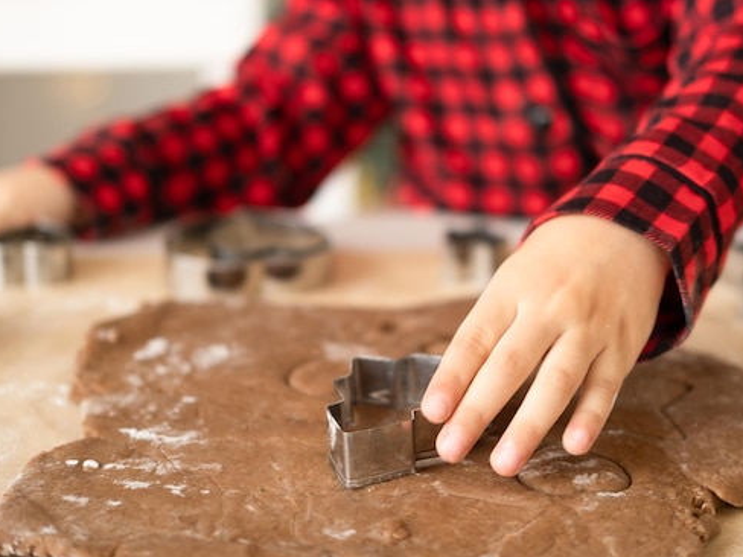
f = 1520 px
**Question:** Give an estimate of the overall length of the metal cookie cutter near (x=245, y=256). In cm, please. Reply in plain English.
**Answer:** Tip to tip, the metal cookie cutter near (x=245, y=256) measures about 8.5 centimeters.

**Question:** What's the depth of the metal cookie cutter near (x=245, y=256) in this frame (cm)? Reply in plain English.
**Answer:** Measured from the camera, the metal cookie cutter near (x=245, y=256) is 80.0 centimeters away.

